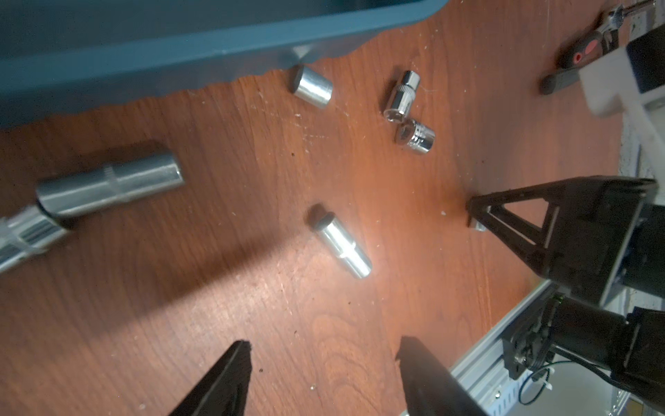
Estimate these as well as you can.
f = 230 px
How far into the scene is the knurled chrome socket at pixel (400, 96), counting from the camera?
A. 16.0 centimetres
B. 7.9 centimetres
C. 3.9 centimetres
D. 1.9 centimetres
A
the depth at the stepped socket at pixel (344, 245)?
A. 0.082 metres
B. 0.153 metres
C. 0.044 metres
B
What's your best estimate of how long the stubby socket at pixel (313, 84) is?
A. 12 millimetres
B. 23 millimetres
B
